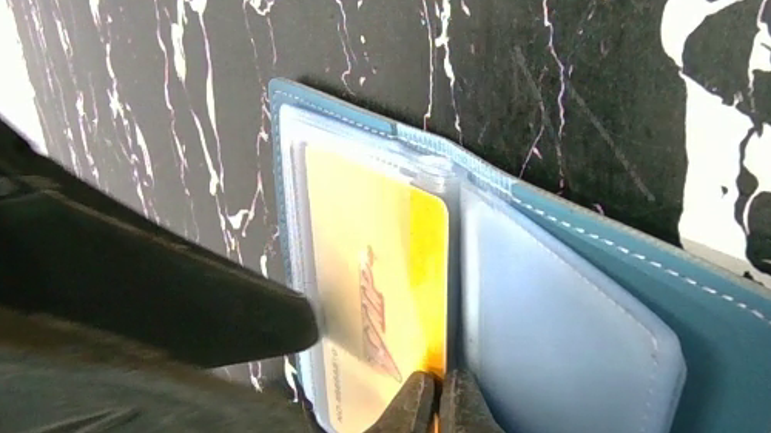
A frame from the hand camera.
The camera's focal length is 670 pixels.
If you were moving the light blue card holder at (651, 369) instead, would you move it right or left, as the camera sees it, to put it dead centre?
left
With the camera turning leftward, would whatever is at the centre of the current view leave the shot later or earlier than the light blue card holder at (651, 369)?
later
